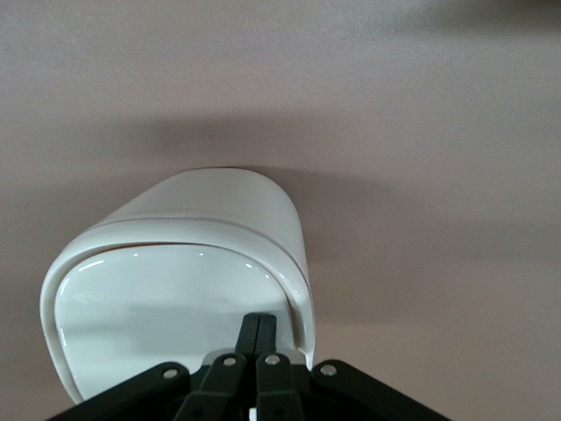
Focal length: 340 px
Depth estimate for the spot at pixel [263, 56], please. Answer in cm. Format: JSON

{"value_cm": 24}

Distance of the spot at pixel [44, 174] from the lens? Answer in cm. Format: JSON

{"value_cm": 28}

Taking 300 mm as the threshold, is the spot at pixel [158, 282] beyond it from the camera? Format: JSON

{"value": false}

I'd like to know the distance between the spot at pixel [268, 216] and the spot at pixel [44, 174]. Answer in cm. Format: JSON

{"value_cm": 21}

